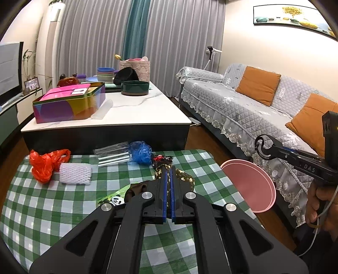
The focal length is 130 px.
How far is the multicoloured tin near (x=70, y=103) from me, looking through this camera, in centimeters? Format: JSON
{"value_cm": 27.6}
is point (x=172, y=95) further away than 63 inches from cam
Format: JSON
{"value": true}
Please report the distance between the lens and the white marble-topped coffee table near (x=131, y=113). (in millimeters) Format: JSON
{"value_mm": 382}
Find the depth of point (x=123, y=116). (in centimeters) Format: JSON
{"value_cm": 36.5}
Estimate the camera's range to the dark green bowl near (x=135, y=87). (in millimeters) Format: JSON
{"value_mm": 557}
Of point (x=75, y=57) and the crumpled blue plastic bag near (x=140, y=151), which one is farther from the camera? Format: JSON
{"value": "point (x=75, y=57)"}
